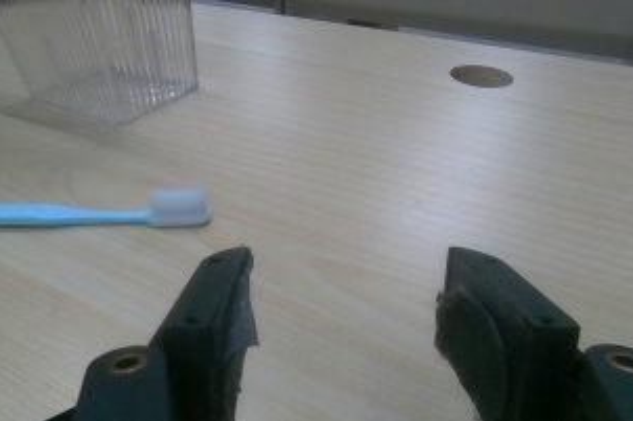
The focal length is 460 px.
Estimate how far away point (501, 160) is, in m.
0.270
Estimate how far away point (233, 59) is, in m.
0.384
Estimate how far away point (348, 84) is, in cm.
34.8
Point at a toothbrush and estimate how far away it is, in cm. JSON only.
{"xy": [177, 210], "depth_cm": 22.1}
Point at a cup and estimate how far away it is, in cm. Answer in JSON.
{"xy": [101, 51], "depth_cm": 26.1}
